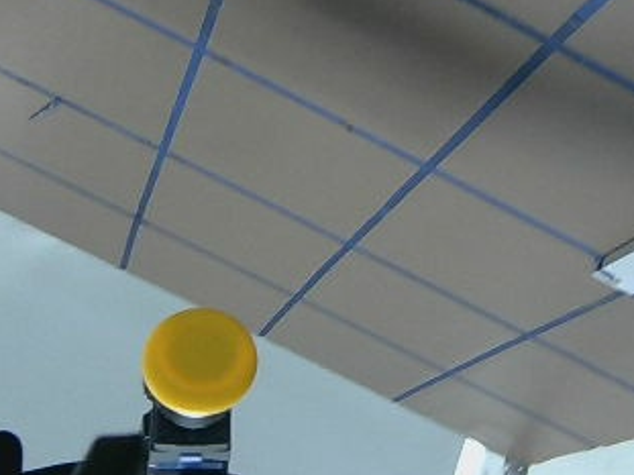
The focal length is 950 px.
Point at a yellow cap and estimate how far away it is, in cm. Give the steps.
Location: (198, 361)
Endpoints: (199, 308), (199, 416)
Span in pixels = 416 − 308 = 108 px
Real span ≈ 5.0 cm
Distance = focal length × real span / span in pixels = 950 × 5.0 / 108 = 44.0 cm
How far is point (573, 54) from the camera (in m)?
0.686
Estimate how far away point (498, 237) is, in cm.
94.6
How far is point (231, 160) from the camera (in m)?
1.021
